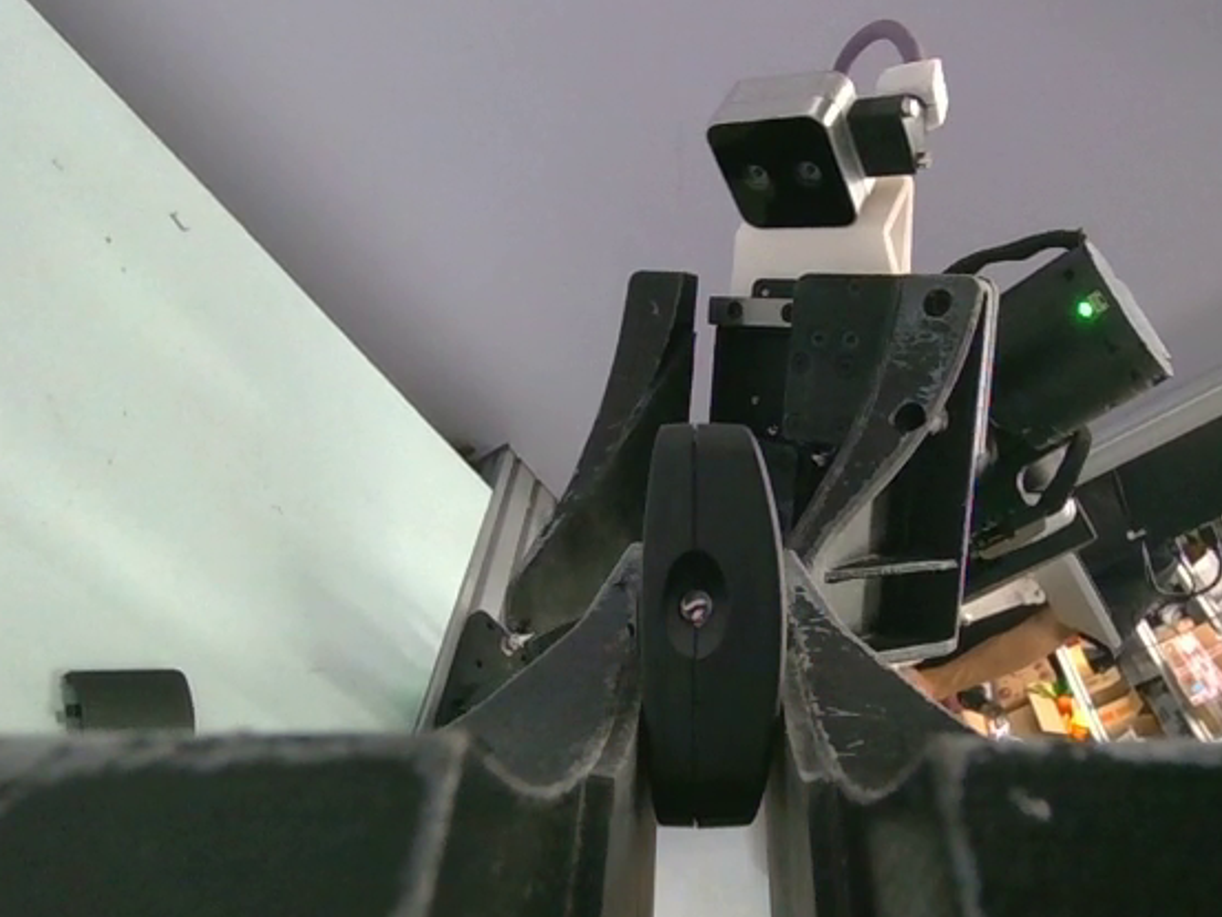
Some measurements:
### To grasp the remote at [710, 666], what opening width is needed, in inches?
0.6

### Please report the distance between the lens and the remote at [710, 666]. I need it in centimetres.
8.7

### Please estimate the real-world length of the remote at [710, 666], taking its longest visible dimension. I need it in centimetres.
3.9

